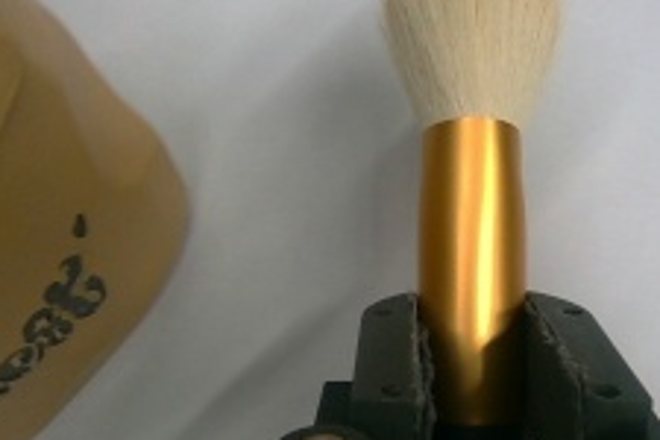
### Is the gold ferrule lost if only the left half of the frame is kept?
yes

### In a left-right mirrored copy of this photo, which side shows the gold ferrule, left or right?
left

